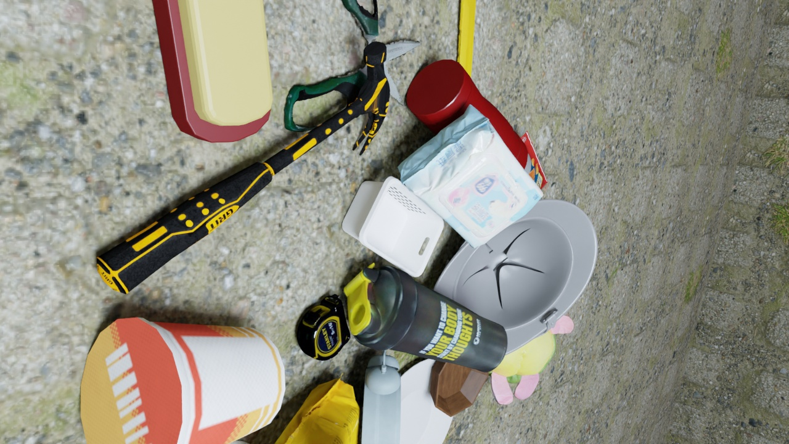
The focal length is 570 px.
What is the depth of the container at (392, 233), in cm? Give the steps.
Opposite edges: (354, 195), (434, 248)
Real size across the line of sight ≈ 11.2 cm
Size in pixels = √((434 − 354)² + (248 − 195)²) = 96 px
Distance from the camera = focal length × real size / size in pixels = 570 × 11.2 / 96 = 66.5 cm
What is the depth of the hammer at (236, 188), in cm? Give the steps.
Opposite edges: (117, 291), (387, 81)
Real size across the line of sight ≈ 30.8 cm
Size in pixels = √((387 − 117)² + (291 − 81)²) = 342 px
Distance from the camera = focal length × real size / size in pixels = 570 × 30.8 / 342 = 51.3 cm
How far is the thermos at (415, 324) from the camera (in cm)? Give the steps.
Opposite edges: (345, 286), (494, 368)
Real size across the line of sight ≈ 20.5 cm
Size in pixels = √((494 − 345)² + (368 − 286)²) = 170 px
Distance from the camera = focal length × real size / size in pixels = 570 × 20.5 / 170 = 68.7 cm
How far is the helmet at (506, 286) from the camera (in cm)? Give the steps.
Opposite edges: (575, 205), (479, 315)
Real size across the line of sight ≈ 21.1 cm
Size in pixels = √((575 − 479)² + (315 − 205)²) = 146 px
Distance from the camera = focal length × real size / size in pixels = 570 × 21.1 / 146 = 82.4 cm
